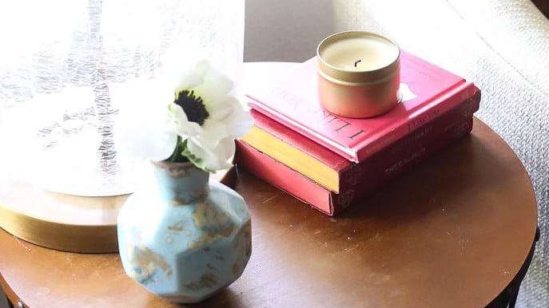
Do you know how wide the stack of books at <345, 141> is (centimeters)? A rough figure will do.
The stack of books at <345, 141>: about 11 centimeters.
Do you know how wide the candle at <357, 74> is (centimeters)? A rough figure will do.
The candle at <357, 74>: about 6 centimeters.
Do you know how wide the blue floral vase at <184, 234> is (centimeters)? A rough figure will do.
The blue floral vase at <184, 234>: about 10 centimeters.
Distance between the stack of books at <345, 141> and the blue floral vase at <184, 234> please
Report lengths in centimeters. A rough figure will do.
Around 17 centimeters.
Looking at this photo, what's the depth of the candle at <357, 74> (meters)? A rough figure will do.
The depth is 1.40 meters.
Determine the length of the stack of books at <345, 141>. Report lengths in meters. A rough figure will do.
It's 0.19 meters long.
